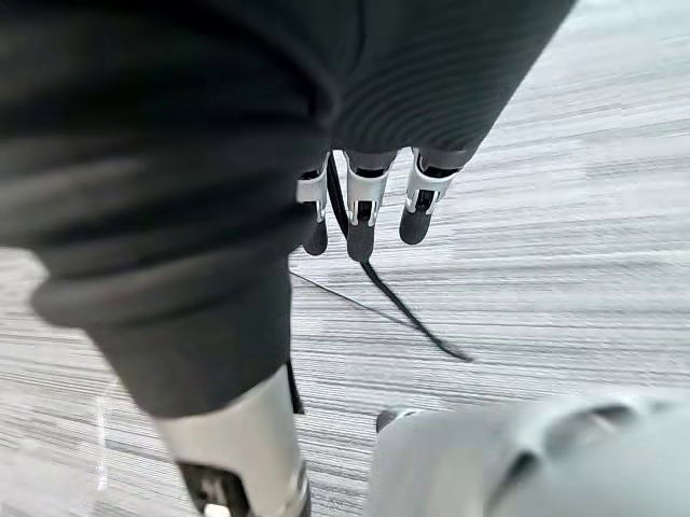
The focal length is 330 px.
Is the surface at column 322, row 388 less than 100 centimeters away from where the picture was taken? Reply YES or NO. YES
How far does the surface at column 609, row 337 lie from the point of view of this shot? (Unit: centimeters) Around 43.0 centimeters.
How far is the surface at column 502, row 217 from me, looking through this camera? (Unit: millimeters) Approximately 529 millimeters.
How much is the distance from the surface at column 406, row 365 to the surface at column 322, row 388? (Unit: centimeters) Best guess: 14.7 centimeters.
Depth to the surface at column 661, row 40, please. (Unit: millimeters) Looks like 518 millimeters.
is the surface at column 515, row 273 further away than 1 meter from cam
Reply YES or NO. NO
